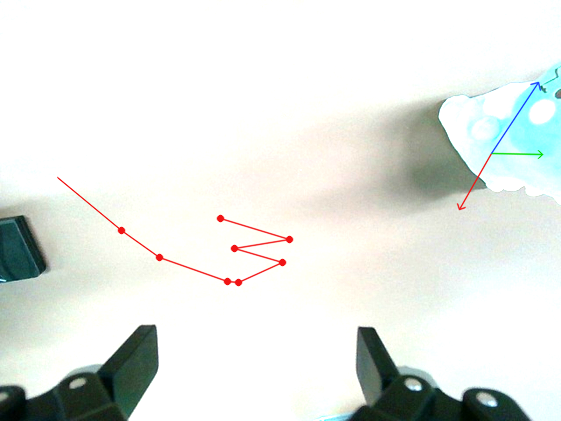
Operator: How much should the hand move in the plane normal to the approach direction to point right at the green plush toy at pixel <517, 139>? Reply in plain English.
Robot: Move the gripper 22.5cm right and 10.8cm up.
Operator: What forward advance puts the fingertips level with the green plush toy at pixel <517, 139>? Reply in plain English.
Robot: About 15.3cm.
